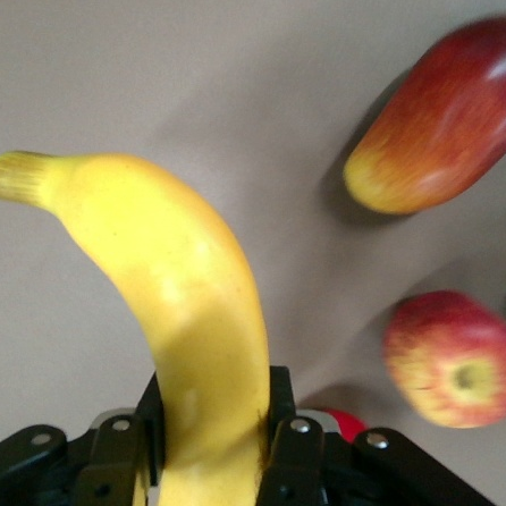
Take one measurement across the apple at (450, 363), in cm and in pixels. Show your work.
Actual span ≈ 6.6 cm
Endpoints: (408, 402), (500, 318)
Apparent span = √((500 - 408)² + (402 - 318)²) = 125 px
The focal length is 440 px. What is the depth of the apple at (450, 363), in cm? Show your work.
Depth = focal length · actual span / apparent span = 440 · 6.6 / 125 = 23.2 cm
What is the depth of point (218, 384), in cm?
12.6
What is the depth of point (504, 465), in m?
0.303
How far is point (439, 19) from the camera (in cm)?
24.8
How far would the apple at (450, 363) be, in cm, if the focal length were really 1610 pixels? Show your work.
Depth = focal length · actual span / apparent span = 1610 · 6.6 / 125 = 85.0 cm
